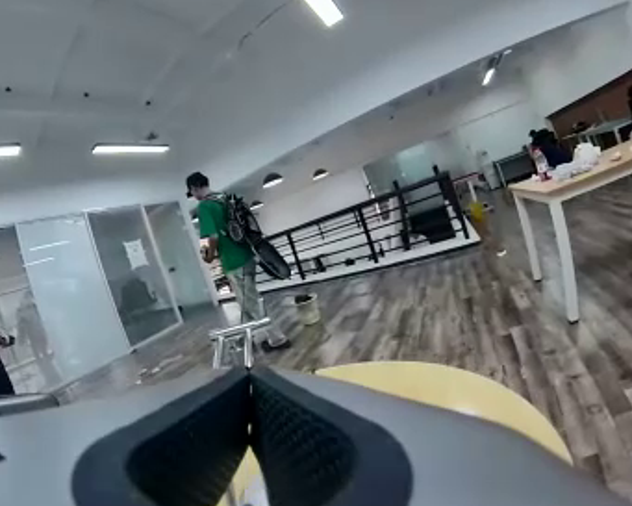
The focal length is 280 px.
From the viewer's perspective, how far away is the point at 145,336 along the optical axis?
13.318 ft

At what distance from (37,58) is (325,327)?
4416 millimetres

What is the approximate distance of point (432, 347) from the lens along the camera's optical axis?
1828 millimetres

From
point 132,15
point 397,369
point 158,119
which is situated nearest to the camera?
point 397,369

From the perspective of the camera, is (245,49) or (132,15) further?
(245,49)

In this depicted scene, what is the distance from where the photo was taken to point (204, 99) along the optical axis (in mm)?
4237

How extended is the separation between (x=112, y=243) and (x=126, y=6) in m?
3.60

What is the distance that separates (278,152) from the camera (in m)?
4.36

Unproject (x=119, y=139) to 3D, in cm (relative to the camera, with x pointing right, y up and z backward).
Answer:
(-344.7, 203.6, -393.5)

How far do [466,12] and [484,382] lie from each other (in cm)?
432.6

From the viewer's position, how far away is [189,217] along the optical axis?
5.53 meters

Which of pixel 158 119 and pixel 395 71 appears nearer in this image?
pixel 395 71

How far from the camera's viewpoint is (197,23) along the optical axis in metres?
2.56

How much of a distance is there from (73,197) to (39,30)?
2.70 metres

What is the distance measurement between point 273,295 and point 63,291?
3383mm

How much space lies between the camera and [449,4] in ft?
9.18

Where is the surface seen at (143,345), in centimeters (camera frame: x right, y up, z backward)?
(-275.0, -160.4, -393.0)

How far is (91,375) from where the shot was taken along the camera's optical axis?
2.94 metres

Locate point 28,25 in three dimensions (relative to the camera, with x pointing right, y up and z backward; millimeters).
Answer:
(-2709, 2294, -1284)

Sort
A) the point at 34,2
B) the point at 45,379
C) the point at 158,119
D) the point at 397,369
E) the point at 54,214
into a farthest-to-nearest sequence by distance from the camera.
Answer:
the point at 158,119 → the point at 54,214 → the point at 45,379 → the point at 34,2 → the point at 397,369

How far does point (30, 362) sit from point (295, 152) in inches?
200.56

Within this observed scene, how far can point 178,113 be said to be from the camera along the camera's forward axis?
4247 millimetres

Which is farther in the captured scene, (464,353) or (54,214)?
(54,214)
